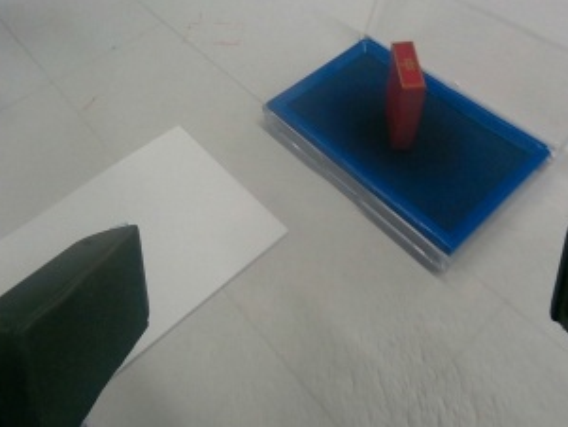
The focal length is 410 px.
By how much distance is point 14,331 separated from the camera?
5.7cm

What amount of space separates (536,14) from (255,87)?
20.6cm

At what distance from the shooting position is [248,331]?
0.617ft

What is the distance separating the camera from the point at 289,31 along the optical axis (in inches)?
11.73

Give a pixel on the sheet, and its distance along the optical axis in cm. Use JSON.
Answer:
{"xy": [189, 212], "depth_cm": 22.6}

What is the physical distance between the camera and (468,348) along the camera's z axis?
0.563ft

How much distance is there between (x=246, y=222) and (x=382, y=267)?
0.242 feet

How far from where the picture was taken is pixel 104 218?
0.756ft

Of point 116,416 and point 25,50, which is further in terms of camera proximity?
point 25,50

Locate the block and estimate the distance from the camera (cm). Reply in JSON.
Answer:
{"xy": [404, 93], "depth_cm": 17.9}

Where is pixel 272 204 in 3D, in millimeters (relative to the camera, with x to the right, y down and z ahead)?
(-6, -5, 222)

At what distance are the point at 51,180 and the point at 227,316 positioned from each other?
14.2cm

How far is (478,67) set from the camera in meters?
0.258

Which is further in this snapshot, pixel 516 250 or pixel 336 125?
pixel 336 125

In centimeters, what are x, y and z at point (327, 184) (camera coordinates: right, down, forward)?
(2.4, -1.6, 22.5)

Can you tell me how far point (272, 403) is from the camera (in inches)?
6.74

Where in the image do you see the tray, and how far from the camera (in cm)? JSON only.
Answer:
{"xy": [478, 178], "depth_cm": 19.8}

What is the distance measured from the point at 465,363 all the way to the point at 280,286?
0.088 meters

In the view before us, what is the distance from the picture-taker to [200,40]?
0.303m

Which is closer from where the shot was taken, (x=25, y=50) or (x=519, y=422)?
(x=519, y=422)
